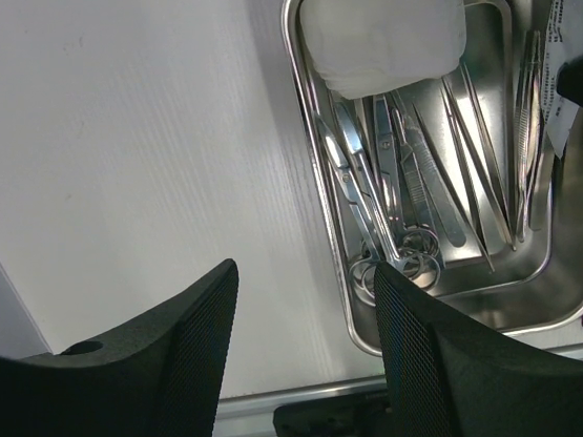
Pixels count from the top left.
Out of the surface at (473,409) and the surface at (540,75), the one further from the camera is the surface at (540,75).
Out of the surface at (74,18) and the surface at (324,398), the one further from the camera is the surface at (324,398).
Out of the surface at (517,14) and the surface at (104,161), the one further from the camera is the surface at (104,161).
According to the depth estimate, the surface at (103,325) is 32.4 cm from the camera.
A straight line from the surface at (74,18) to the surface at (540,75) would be 27.0 cm long.
